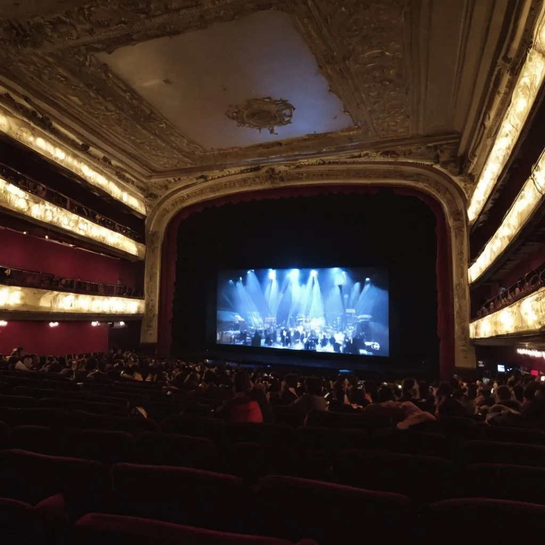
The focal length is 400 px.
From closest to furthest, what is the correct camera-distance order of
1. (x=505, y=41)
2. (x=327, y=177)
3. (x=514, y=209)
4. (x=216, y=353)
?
1. (x=505, y=41)
2. (x=514, y=209)
3. (x=327, y=177)
4. (x=216, y=353)

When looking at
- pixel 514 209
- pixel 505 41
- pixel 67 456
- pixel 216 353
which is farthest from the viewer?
pixel 216 353

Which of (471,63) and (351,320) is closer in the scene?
(471,63)

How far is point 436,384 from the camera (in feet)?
31.3

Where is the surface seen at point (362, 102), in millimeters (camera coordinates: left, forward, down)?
(-2001, 8844, -3771)

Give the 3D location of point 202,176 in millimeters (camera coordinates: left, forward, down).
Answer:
(2449, 13953, -3343)

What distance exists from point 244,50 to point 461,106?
15.7ft

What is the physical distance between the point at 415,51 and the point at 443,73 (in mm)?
904

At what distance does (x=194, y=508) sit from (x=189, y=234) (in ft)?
51.1

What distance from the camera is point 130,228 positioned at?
15.4 m

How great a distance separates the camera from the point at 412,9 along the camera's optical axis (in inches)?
242

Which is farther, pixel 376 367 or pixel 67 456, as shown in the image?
pixel 376 367

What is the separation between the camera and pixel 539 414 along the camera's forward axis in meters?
4.24

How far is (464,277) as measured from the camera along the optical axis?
39.5 ft

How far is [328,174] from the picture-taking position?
13398mm

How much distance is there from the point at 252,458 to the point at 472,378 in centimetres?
1071

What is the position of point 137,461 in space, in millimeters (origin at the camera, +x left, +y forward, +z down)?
(822, 2430, 1150)

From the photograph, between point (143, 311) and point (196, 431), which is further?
point (143, 311)

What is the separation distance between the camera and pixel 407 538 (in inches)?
59.9

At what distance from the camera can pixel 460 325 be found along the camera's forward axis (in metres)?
12.0

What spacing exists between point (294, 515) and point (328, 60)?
7.73 metres

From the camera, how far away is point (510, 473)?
2.01 m

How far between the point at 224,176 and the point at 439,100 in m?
7.67
